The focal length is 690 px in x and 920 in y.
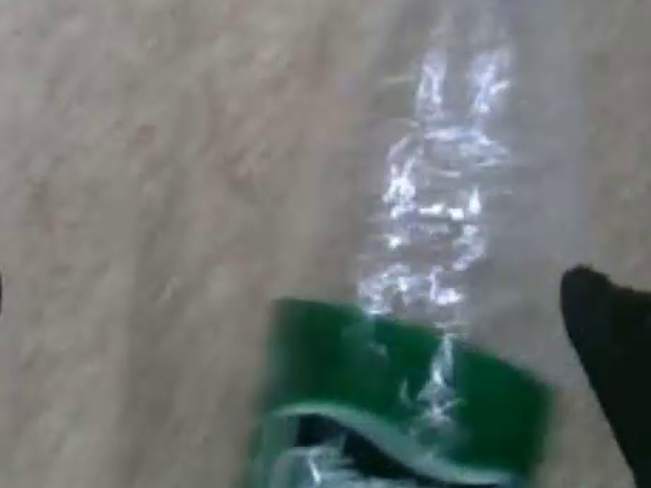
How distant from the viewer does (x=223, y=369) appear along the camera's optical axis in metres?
0.19

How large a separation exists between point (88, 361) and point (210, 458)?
41mm

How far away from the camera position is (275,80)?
19.9cm

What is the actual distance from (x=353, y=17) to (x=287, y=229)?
4.8 cm

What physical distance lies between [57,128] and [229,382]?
0.247 feet

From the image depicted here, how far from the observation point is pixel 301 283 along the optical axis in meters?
0.20

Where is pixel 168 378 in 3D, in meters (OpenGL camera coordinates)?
(-0.045, -0.029, -0.193)

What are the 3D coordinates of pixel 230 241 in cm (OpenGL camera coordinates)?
(-2.7, 0.0, -19.6)

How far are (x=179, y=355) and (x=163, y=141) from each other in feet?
0.15

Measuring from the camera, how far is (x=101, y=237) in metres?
0.20

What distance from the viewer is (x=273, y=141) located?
198mm

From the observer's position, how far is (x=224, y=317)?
0.20 meters

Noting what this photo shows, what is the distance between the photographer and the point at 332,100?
19.9cm

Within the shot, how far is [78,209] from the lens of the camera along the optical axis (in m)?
0.20

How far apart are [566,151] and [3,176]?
0.524ft

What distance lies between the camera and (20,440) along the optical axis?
191 millimetres

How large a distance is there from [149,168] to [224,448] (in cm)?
6.4

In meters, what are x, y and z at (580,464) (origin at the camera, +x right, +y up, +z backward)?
(0.068, -0.045, -0.195)
